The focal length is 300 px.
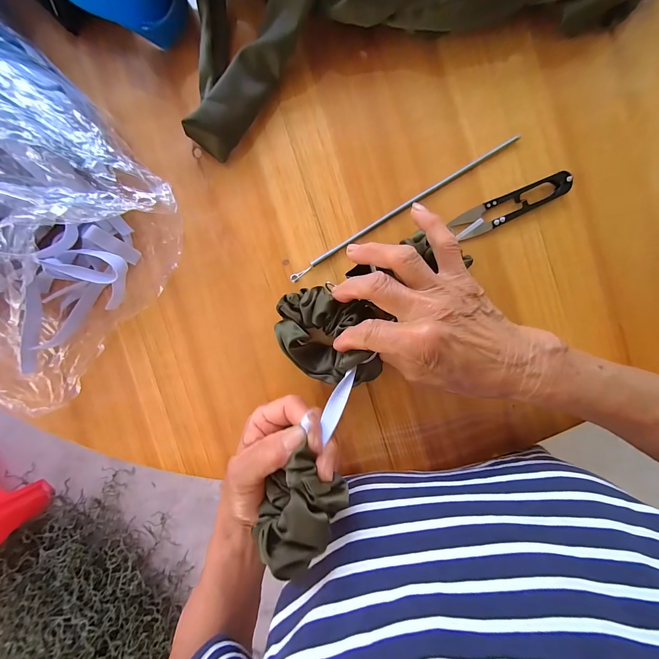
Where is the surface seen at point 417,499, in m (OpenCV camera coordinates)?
(0.060, 0.116, 0.204)

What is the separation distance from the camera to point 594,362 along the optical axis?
19.3 cm

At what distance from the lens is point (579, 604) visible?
14.0 centimetres

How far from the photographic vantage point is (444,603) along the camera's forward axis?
156 millimetres

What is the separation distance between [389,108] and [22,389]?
40.4 centimetres

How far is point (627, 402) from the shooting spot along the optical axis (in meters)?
0.190

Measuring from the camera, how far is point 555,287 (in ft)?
0.843

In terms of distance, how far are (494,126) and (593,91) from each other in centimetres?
8.5

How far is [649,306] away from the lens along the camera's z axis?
0.252m

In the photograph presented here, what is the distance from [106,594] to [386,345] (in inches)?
55.11

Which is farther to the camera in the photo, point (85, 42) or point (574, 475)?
point (85, 42)

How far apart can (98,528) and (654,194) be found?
61.05 inches

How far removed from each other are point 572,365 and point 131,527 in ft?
4.554

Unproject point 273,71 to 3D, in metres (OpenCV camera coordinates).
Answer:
(-0.045, -0.208, 0.241)

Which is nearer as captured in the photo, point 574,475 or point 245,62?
point 574,475

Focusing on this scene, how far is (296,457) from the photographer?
0.181 meters

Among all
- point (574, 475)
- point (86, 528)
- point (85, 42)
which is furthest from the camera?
point (86, 528)

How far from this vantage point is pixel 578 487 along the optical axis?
190 millimetres

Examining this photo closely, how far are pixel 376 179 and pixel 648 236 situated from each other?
23.6 centimetres

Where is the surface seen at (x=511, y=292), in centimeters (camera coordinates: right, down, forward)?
(15.9, -3.2, 26.0)

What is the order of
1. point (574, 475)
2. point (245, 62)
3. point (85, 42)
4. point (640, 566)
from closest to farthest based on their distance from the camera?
point (640, 566), point (574, 475), point (245, 62), point (85, 42)

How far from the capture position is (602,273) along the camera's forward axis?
0.254 meters

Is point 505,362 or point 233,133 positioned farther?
point 233,133
